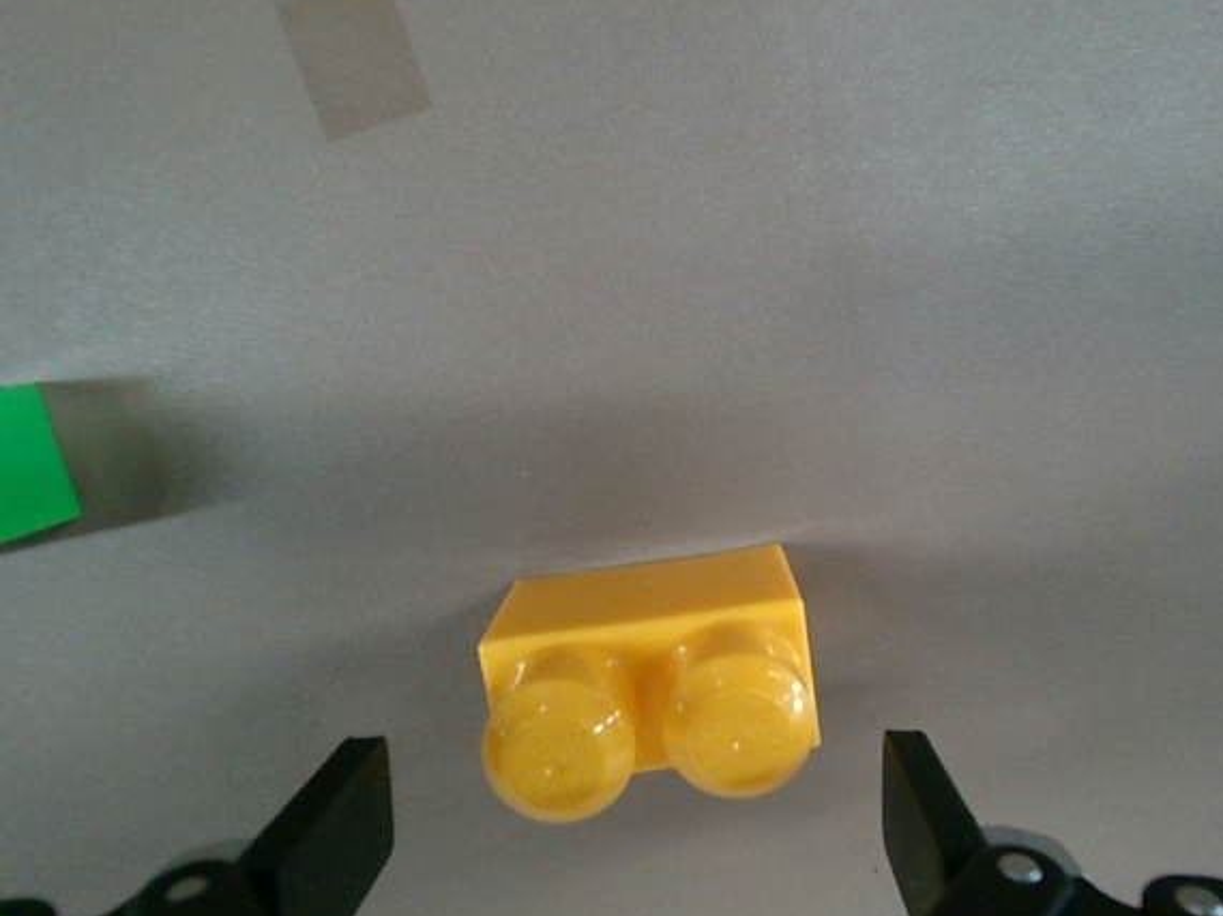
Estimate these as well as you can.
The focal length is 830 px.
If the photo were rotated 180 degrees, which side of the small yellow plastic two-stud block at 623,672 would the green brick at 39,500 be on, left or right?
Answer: right
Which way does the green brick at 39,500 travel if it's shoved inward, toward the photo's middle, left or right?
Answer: right
